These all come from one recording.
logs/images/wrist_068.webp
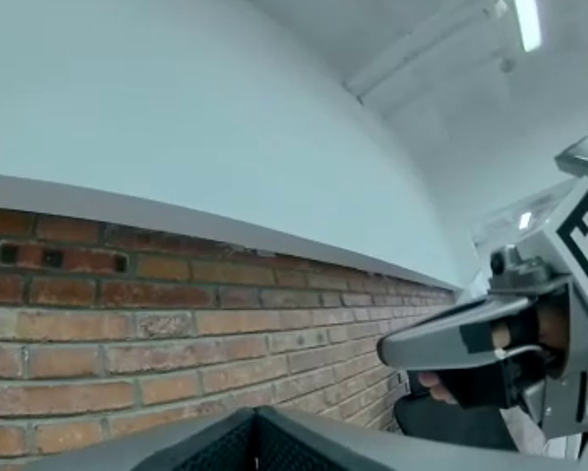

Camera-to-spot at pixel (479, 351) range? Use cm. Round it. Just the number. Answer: 12
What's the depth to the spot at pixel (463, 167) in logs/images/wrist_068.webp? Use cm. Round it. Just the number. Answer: 274
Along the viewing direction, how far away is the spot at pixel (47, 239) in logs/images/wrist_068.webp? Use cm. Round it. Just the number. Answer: 31
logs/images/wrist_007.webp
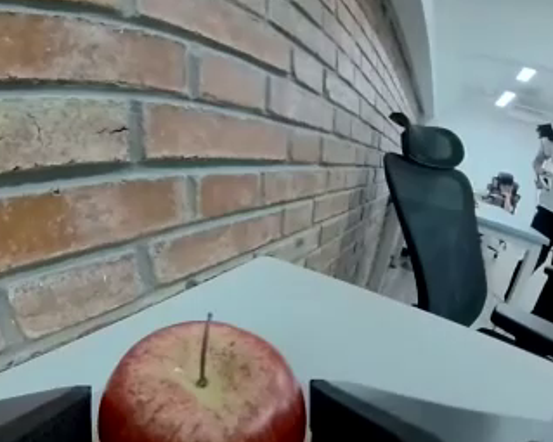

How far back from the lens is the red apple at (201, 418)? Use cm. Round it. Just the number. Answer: 6
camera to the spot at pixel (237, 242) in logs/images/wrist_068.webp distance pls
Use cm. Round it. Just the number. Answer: 54
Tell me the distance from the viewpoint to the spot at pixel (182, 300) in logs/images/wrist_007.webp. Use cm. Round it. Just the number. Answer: 24
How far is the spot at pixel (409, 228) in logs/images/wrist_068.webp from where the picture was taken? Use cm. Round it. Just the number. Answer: 134
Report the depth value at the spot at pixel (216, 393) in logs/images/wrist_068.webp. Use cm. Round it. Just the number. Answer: 40
